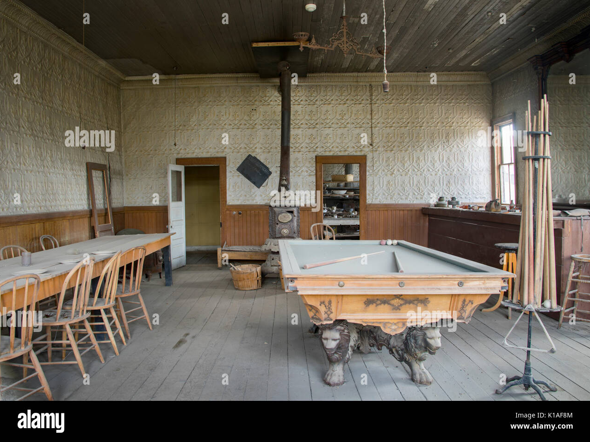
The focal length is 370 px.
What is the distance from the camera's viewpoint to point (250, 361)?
3.29 metres

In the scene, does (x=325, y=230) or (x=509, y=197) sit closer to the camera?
(x=509, y=197)

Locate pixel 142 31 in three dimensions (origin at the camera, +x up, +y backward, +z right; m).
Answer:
(2.99, -5.81, -2.40)

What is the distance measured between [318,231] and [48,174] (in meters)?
5.20

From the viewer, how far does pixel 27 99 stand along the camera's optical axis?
5.16 meters

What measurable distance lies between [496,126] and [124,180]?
26.7 feet

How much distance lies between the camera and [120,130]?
26.4 feet

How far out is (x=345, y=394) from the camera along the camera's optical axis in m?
2.71

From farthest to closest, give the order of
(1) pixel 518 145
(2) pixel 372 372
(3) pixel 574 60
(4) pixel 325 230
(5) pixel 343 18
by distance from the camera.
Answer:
1. (4) pixel 325 230
2. (1) pixel 518 145
3. (3) pixel 574 60
4. (5) pixel 343 18
5. (2) pixel 372 372

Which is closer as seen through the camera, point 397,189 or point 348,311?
point 348,311

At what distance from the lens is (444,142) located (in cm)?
805

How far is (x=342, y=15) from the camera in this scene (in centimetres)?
530

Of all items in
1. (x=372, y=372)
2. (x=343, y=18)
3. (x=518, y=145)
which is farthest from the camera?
(x=518, y=145)

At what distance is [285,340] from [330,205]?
6.64 metres

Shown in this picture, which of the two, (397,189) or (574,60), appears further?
(397,189)

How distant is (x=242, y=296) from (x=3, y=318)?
310 centimetres

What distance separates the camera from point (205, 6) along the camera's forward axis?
5.12 metres

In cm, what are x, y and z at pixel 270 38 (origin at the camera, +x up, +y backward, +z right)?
(306, -619, -40)

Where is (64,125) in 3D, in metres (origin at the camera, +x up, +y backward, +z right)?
(1.55, -5.98, -3.74)

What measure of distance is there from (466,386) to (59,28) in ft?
22.9

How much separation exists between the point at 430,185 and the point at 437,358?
5439 millimetres

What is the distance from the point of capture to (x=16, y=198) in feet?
16.1

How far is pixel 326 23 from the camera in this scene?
5.63 meters
